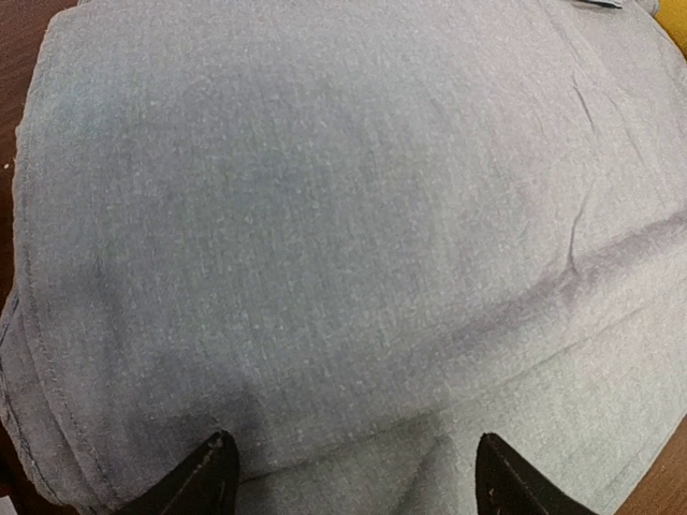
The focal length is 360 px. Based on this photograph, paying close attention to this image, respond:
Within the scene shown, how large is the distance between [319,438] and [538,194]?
0.130 m

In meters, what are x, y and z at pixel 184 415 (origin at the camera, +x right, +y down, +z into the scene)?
(-0.050, 0.043, 0.093)

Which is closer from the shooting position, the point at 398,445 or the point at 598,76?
the point at 398,445

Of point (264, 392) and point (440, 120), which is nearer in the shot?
point (264, 392)

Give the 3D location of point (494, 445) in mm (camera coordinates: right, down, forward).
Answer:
(37, 47, 82)

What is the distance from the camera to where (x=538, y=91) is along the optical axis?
16.5 centimetres

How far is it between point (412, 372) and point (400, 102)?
0.351 ft

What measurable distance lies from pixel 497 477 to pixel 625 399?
0.095m

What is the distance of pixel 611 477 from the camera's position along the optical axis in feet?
0.369

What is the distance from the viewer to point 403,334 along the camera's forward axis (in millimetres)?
111

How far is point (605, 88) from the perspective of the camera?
7.38 inches

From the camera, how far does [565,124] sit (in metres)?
0.162

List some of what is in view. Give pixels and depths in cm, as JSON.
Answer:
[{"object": "grey cloth", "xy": [344, 236], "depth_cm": 11.5}]

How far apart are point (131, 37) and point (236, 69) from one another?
6.3 centimetres

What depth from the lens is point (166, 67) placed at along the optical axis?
12.1 cm

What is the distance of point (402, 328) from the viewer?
0.112 m

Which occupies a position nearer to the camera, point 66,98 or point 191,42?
point 66,98

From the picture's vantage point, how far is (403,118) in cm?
13.8
